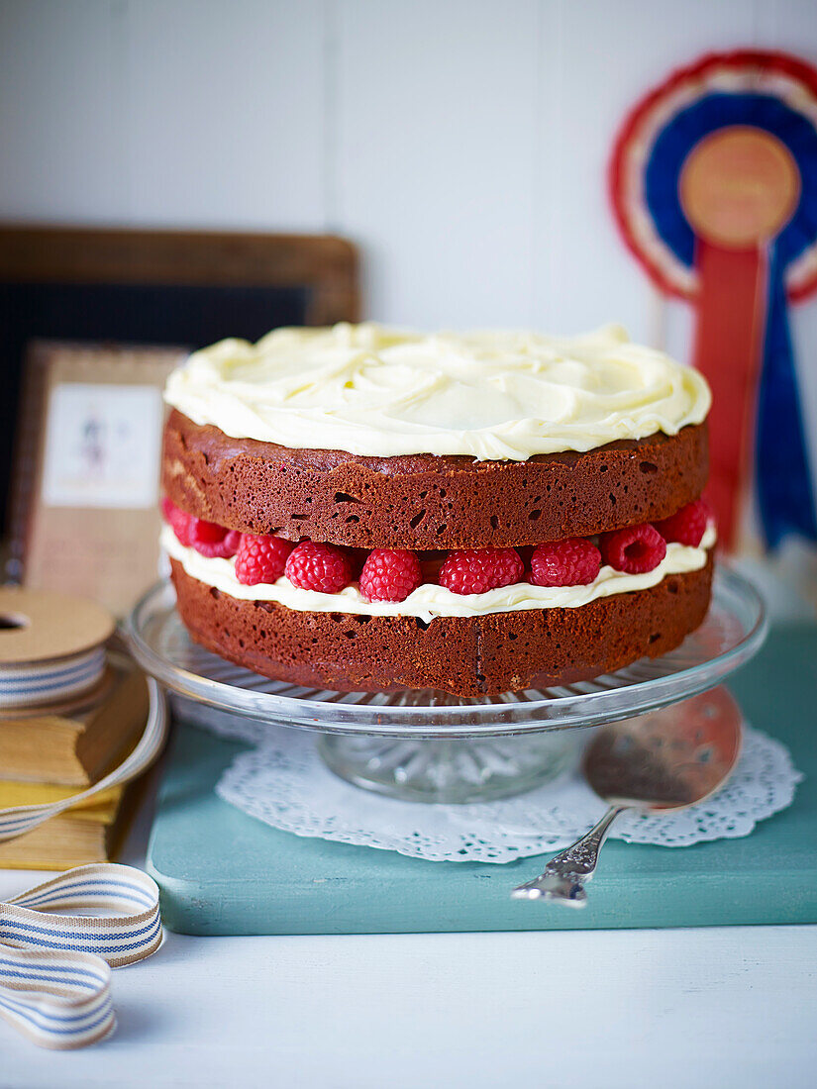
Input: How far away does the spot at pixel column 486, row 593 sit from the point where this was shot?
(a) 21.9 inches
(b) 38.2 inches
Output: a
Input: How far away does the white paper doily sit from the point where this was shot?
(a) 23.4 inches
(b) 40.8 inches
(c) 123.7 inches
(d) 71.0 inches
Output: a
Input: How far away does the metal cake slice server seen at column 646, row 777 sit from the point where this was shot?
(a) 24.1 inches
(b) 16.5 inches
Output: a
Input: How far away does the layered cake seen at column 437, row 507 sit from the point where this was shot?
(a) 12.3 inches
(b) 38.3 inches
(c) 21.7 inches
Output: c
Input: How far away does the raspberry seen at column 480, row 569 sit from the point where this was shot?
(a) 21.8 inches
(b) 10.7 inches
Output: a
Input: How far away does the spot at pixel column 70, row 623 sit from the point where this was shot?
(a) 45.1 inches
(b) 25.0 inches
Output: b
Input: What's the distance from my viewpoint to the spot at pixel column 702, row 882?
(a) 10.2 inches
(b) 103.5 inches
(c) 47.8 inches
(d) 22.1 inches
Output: d
